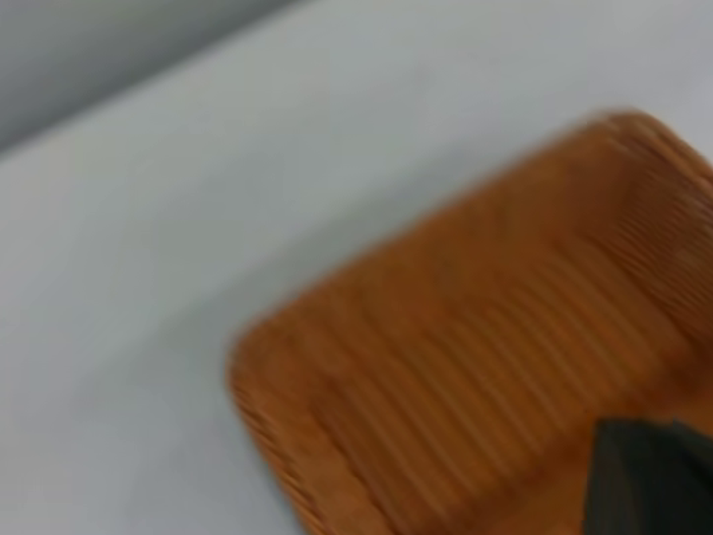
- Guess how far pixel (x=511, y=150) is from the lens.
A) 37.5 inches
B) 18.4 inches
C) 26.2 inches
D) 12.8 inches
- C)
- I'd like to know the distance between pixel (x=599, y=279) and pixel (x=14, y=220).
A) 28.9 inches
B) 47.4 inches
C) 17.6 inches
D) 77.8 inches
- C)
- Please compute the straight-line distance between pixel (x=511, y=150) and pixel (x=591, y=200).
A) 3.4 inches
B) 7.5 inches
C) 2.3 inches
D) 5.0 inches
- D)
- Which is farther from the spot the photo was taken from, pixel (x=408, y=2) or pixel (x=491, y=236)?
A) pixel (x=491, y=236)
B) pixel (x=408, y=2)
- B)
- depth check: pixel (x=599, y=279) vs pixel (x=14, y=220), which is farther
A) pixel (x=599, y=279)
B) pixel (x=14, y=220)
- B)
